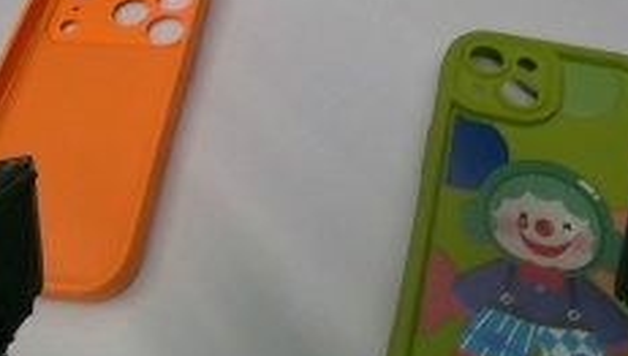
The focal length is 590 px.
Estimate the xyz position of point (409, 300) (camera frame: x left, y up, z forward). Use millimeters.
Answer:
(-27, -35, 175)

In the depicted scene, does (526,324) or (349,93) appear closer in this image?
(526,324)

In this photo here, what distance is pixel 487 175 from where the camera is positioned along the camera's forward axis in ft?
0.646

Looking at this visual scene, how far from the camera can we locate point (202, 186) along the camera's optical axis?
0.680 ft

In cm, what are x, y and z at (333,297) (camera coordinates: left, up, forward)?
(-0.5, -3.7, 18.7)

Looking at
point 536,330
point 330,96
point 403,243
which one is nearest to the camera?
point 536,330

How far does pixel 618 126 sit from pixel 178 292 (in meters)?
0.156

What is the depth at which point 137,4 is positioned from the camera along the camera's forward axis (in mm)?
252

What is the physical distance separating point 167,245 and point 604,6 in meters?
0.200

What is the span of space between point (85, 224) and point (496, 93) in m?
0.149

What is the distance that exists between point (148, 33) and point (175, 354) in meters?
0.133

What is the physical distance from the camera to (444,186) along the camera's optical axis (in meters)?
0.195

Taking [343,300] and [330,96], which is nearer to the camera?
[343,300]

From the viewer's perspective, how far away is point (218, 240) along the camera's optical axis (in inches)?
7.75

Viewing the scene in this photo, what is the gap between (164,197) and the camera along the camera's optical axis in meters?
0.205

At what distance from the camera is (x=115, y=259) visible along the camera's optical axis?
0.624 feet

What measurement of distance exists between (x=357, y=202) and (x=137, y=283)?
0.254 ft

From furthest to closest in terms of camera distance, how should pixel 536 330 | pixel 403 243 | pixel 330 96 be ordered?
pixel 330 96, pixel 403 243, pixel 536 330

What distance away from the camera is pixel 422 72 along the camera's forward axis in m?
0.232

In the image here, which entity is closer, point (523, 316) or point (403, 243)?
point (523, 316)

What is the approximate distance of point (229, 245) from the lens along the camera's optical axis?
19.6cm

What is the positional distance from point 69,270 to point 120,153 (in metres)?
0.045

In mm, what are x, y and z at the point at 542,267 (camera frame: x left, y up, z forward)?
(-66, -26, 181)
